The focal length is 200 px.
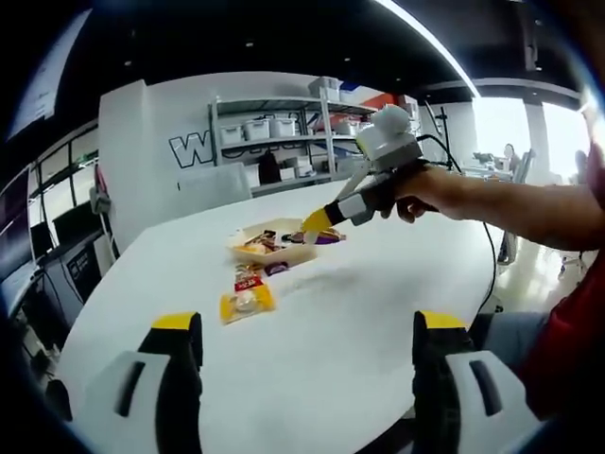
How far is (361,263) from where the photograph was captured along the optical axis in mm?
331

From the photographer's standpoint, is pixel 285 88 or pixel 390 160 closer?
pixel 390 160

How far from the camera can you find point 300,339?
0.638 ft

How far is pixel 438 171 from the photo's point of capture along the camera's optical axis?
19.0cm

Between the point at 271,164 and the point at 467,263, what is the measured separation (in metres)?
2.66

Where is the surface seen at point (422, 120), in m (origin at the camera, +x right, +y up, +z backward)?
(3.122, 2.862, -4.178)

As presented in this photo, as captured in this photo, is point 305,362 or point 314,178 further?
point 314,178

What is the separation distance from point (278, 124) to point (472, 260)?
244.3cm

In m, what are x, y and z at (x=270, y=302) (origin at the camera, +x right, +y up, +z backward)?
(-0.047, -0.099, -0.248)

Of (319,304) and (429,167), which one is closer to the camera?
(429,167)

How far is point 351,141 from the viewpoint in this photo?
323.3 centimetres

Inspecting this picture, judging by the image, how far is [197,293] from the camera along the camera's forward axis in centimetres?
29.2

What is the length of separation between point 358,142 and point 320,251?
0.23 metres

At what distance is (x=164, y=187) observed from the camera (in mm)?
2101

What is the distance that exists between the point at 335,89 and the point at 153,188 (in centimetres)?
296.7

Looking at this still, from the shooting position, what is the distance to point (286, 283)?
304 millimetres

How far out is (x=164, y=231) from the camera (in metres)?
0.74

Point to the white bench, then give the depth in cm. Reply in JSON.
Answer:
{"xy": [322, 323], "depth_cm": 21.5}
